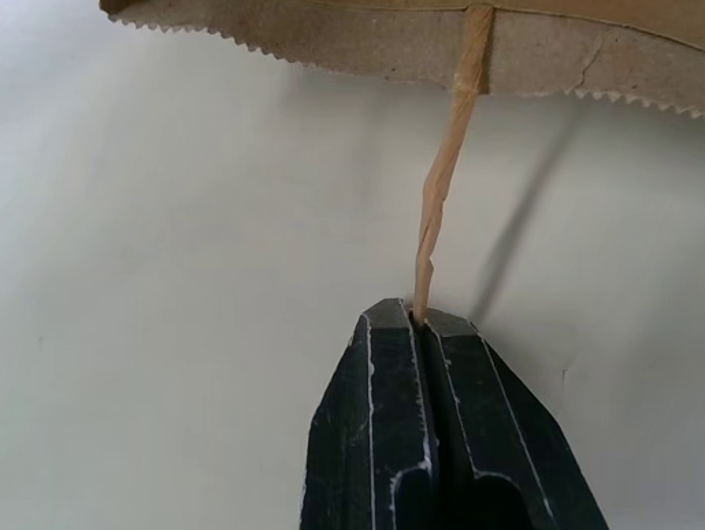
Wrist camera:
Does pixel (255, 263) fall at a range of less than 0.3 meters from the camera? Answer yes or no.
Yes
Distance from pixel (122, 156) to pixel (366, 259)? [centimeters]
Around 6.4 centimeters.
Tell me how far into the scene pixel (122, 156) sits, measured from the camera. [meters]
About 0.125 meters from the camera.
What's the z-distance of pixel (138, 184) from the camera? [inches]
It's about 4.8 inches away.
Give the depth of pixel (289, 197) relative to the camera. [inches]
Roughly 4.5 inches from the viewpoint.
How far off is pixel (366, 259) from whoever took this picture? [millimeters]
105 millimeters or so.
